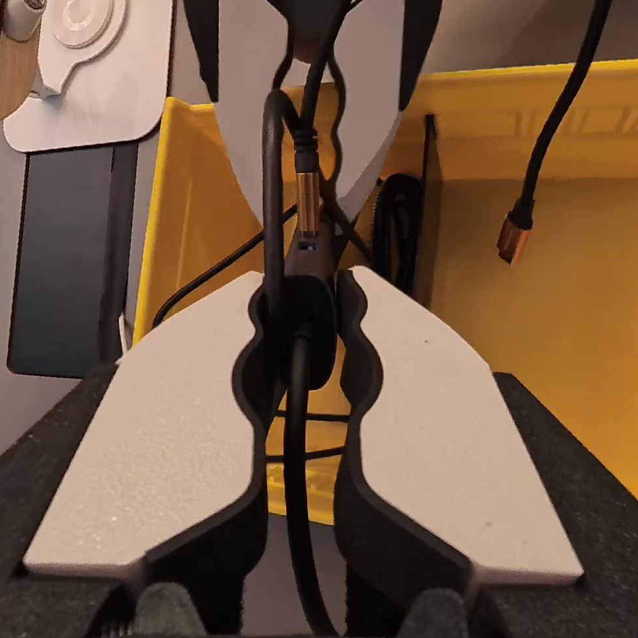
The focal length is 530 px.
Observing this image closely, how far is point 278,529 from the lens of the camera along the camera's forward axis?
36.0cm

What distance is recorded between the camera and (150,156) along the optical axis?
0.416 m

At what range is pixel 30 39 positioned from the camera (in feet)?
0.969

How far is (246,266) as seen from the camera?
0.368m

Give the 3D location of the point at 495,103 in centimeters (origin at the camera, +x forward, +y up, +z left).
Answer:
(25.8, 10.5, -8.5)

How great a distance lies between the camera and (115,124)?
424 mm

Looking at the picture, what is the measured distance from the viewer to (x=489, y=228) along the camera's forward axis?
0.332 metres

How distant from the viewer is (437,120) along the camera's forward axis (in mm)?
276

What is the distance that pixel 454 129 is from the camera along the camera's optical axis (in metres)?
0.283

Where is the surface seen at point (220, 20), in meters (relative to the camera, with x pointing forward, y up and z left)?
(0.196, 0.112, 0.038)

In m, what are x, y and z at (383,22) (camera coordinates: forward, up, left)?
(0.198, 0.111, -0.023)

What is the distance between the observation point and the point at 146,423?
0.269 feet
